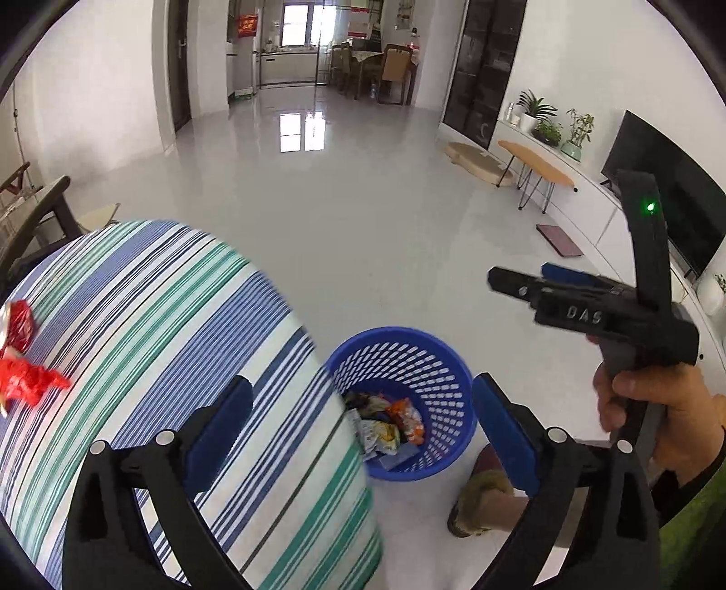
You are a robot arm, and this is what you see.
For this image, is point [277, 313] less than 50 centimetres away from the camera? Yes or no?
Yes.
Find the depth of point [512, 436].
7.3 centimetres from the camera.
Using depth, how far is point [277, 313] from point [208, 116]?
Best guess: 365.1 centimetres.
